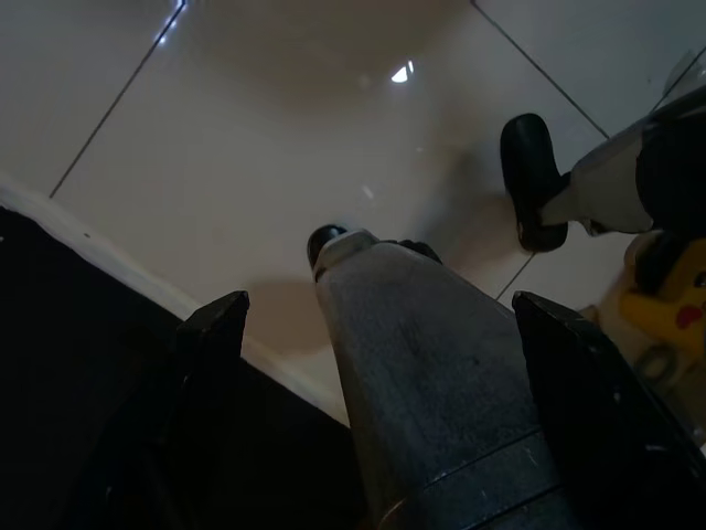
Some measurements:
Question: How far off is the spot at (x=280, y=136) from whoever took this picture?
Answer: about 23.1 inches

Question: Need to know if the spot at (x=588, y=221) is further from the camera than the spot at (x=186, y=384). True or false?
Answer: true

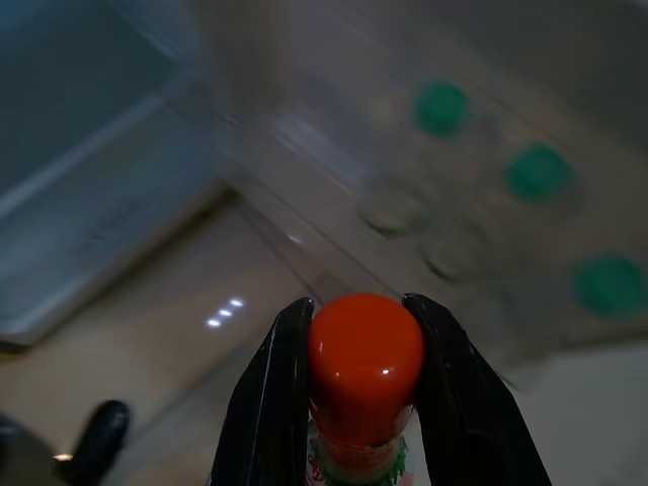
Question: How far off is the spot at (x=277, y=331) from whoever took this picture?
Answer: about 3.4 inches

